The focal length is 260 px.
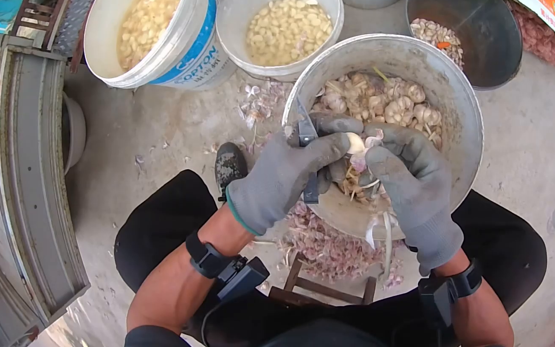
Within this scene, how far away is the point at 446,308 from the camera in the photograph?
213mm

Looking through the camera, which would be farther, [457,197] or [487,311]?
[457,197]

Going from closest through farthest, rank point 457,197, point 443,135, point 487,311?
point 487,311, point 457,197, point 443,135

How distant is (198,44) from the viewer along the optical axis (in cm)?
47.2

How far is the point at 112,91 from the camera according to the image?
0.841 metres

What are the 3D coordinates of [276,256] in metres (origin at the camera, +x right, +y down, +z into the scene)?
(-0.008, 0.261, 0.802)

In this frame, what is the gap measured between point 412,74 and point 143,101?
83.3 cm

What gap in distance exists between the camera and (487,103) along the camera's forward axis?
570 millimetres

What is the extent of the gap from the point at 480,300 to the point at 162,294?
0.385 meters

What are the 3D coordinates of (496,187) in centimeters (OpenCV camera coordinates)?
(68.5, 5.2, 61.1)

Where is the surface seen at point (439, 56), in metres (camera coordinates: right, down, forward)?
(0.229, -0.171, 0.296)

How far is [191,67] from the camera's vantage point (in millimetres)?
528

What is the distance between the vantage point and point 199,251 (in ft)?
0.906

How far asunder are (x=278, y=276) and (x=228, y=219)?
1.979 feet

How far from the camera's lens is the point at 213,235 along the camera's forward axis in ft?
0.905

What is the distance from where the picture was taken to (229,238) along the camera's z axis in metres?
0.278

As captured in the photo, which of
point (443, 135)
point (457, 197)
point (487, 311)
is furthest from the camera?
point (443, 135)

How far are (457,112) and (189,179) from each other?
1.759 feet

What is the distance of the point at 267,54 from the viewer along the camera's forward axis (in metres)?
0.624

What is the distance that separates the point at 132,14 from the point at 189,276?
626mm

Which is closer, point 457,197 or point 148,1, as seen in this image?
point 457,197

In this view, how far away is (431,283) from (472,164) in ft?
0.719
